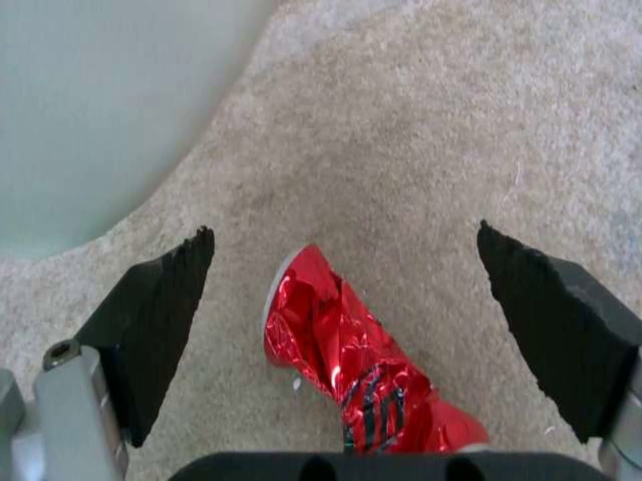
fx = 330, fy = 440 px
Which has the lower depth value, the spot at pixel 22,371 or the crumpled red wrapper located at 348,355?
the crumpled red wrapper located at 348,355
Is the spot at pixel 406,110 in front of the spot at pixel 420,270, as seen from the camera?
no
Camera-to-spot at pixel 63,421 range in centimetres? Round it.
6 centimeters
Out of the spot at pixel 47,418 and the spot at pixel 330,114, which one is the farther away?
the spot at pixel 330,114
Please report the distance between the lens and the spot at pixel 505,33. In centimetres, please. Round it.
25 centimeters
